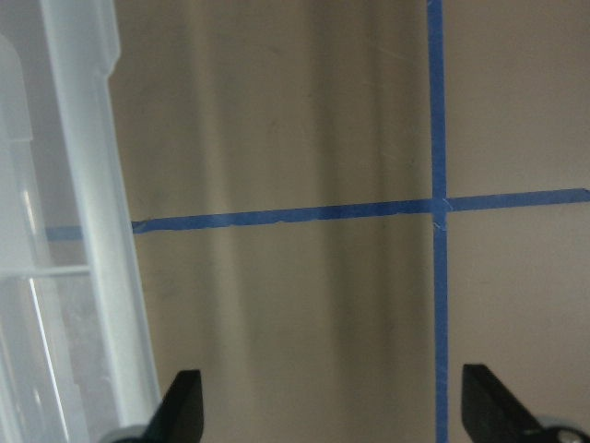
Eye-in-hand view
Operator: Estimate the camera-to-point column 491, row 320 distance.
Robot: 32.7 centimetres.
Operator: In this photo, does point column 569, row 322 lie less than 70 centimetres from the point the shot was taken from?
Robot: Yes.
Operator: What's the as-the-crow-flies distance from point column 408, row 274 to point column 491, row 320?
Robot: 7.4 centimetres.
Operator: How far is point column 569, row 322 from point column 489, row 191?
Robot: 12.2 centimetres.
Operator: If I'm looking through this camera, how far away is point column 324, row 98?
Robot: 29.7 centimetres.
